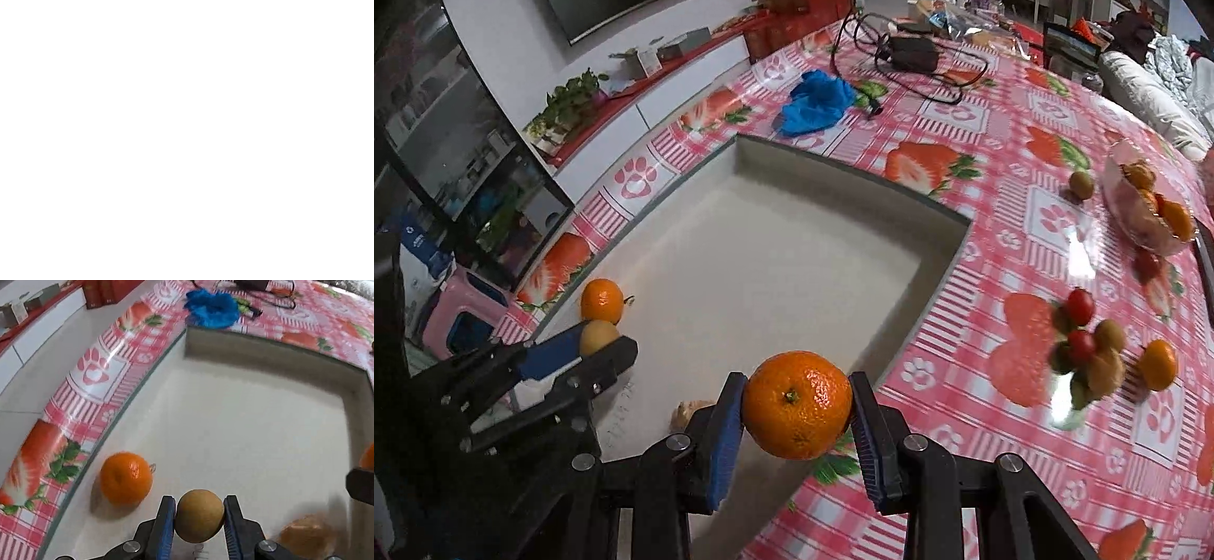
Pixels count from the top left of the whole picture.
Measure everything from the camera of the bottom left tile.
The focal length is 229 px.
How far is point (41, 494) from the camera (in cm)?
14.8
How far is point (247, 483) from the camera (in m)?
0.157
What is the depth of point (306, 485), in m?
0.155
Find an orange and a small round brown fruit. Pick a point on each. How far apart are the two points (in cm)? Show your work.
Orange: pixel (126, 479), depth ≈ 13.1 cm
Small round brown fruit: pixel (200, 515), depth ≈ 10.1 cm
Offset in the image plane ≈ 4.6 cm
Depth offset = 13.1 − 10.1 = 3.0 cm
Total distance = √(offset in the image plane² + depth offset²) = √(4.6² + 3.0²) = 5.5 cm
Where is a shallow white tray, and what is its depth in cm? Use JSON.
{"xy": [270, 352], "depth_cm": 21.5}
